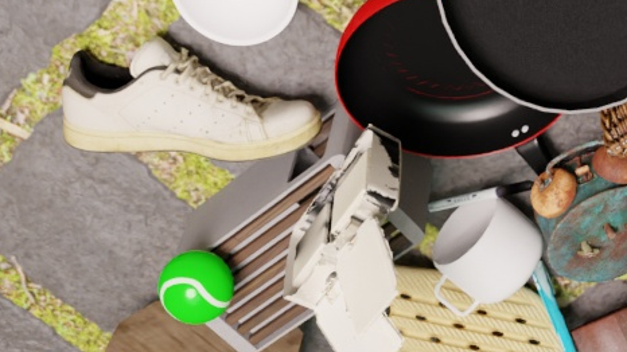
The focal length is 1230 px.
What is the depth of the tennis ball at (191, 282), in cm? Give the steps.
Edge pixels: (157, 287), (234, 287)
Real size across the view ~ 6.8 cm
Apparent size = 234 - 157 = 77 px
Distance from the camera = focal length * real size / apparent size = 1230 * 6.8 / 77 = 108.6 cm
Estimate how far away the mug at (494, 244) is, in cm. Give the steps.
Edge pixels: (448, 216), (527, 282)
Real size across the view ~ 9.8 cm
Apparent size = sqrt((527 - 448)**2 + (282 - 216)**2) = 103 px
Distance from the camera = focal length * real size / apparent size = 1230 * 9.8 / 103 = 117.0 cm
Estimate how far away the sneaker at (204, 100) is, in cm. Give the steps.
Edge pixels: (60, 94), (321, 113)
Real size across the view ~ 23.5 cm
Apparent size = sqrt((321 - 60)**2 + (113 - 94)**2) = 262 px
Distance from the camera = focal length * real size / apparent size = 1230 * 23.5 / 262 = 110.3 cm
